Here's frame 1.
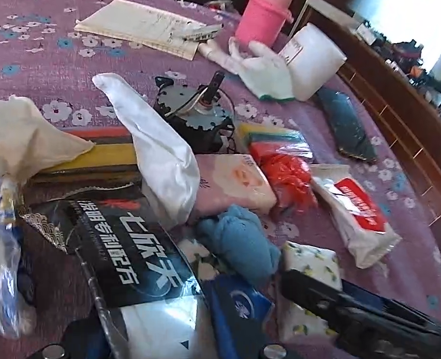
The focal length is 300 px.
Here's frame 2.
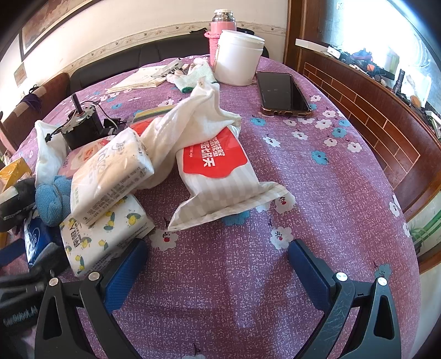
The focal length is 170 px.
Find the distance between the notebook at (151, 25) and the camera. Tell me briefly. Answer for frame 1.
0.446m or so.
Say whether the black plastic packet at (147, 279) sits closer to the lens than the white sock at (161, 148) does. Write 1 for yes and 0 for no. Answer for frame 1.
1
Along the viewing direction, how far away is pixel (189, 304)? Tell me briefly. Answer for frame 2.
The depth is 0.086m.
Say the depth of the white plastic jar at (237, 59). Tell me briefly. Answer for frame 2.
Roughly 0.230m from the viewpoint.
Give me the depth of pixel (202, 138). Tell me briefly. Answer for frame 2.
Close to 0.118m.
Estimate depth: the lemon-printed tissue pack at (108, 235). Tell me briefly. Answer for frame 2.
Maybe 0.090m.
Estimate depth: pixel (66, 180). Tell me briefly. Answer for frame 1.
That's 0.193m.
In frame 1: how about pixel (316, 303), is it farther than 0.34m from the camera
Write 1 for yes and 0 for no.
0
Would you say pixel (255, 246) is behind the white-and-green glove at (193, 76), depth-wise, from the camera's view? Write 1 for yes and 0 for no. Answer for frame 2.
0
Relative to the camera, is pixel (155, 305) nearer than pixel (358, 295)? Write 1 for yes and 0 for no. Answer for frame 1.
1
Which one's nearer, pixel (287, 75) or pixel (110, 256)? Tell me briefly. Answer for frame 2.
Pixel (110, 256), it seems.
